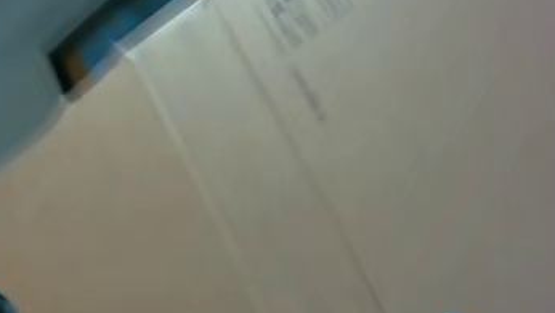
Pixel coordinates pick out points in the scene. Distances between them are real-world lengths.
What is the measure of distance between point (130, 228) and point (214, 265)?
14.6 cm

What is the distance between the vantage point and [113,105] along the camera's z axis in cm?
76.9

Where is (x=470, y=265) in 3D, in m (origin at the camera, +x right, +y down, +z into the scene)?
(0.206, 0.119, 0.615)

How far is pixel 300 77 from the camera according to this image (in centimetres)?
67.2

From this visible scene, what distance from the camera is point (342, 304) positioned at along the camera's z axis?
66.1 centimetres

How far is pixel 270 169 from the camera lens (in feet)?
2.26

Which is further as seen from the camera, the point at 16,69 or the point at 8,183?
the point at 16,69

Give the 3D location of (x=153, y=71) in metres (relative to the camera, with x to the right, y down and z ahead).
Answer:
(-0.183, -0.125, 0.745)

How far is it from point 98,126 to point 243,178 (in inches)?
10.08

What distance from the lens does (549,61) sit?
0.59m

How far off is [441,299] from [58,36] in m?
2.00

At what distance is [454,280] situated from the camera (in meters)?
0.62

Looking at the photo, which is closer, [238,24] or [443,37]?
[443,37]

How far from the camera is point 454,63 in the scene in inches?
24.28

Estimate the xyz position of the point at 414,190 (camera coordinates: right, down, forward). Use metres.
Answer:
(0.152, 0.038, 0.632)

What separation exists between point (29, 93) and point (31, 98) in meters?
0.02

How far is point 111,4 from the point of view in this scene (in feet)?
6.72

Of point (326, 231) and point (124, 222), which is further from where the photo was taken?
point (124, 222)

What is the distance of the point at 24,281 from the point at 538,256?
0.75 meters

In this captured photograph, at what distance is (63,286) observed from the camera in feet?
2.66

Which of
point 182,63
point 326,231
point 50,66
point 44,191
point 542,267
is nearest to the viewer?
point 542,267

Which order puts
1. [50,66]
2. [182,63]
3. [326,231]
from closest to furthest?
[326,231], [182,63], [50,66]

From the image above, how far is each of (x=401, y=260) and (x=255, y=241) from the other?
0.592 ft
